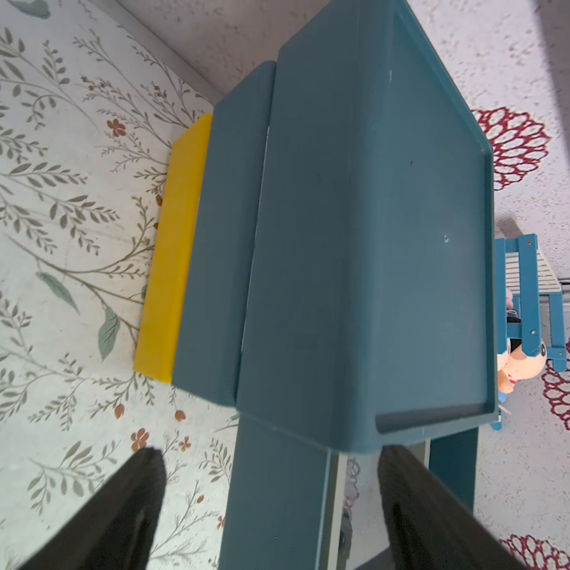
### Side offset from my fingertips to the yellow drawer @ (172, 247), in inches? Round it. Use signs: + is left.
3

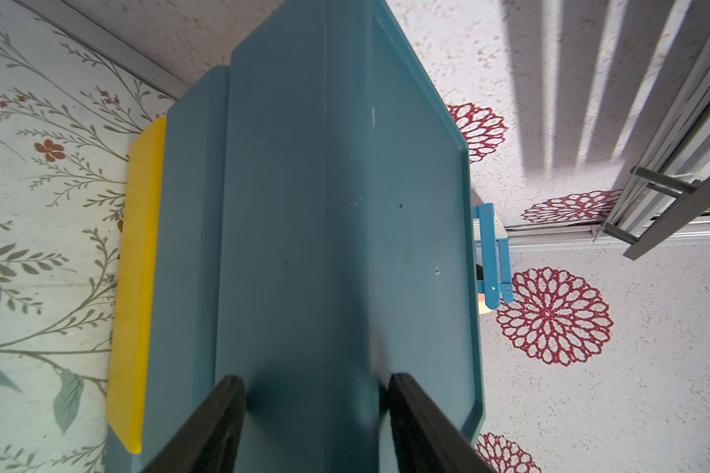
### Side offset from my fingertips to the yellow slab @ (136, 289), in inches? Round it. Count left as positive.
5

